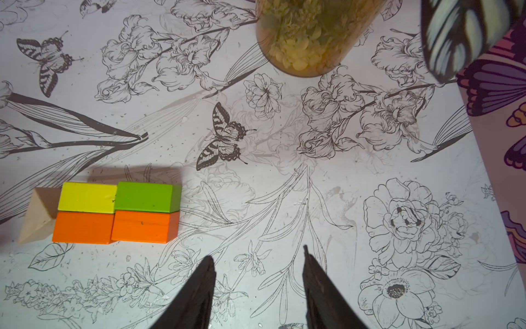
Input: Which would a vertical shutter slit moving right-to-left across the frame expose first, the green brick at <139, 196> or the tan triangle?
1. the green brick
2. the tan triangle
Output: 1.
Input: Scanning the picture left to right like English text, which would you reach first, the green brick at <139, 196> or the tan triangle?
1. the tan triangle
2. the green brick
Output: 1.
